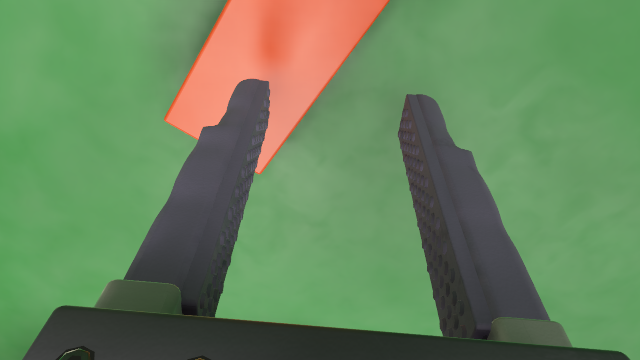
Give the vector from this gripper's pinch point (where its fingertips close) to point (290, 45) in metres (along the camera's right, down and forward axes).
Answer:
(-0.017, -0.027, 0.013)

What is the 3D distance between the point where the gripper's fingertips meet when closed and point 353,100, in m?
0.065

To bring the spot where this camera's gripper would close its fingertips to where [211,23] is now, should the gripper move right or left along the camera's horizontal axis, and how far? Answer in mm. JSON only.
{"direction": "left", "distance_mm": 55}

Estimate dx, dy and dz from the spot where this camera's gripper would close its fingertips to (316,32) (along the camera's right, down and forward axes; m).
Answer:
(-0.007, -0.031, 0.010)

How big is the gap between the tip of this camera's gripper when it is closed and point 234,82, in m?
0.049

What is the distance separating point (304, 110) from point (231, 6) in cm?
5.0

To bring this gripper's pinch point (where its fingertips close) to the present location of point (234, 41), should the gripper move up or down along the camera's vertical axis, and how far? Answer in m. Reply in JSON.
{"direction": "up", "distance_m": 0.028}

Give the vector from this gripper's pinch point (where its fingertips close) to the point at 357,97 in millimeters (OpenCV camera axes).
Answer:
(13, -15, 61)

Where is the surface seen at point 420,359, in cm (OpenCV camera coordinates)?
(1.3, 2.4, 6.1)

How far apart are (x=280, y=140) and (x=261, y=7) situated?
5.7 centimetres

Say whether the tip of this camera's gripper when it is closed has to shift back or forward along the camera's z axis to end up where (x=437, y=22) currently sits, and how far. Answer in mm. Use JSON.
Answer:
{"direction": "forward", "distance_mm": 39}

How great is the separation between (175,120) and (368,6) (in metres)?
0.095

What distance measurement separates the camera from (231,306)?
320 mm

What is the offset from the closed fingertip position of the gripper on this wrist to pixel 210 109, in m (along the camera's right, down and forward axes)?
(-0.053, -0.004, 0.030)

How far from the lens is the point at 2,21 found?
21.2 centimetres

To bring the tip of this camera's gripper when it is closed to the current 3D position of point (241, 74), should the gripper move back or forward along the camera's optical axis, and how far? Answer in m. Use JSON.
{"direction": "forward", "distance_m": 0.021}

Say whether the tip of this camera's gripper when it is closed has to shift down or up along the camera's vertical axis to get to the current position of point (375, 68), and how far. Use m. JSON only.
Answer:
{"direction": "up", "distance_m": 0.027}

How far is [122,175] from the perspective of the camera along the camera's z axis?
259mm

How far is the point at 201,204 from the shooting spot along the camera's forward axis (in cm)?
9.9

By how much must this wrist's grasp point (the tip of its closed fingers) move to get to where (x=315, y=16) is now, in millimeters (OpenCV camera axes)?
(-7, -36, 7)
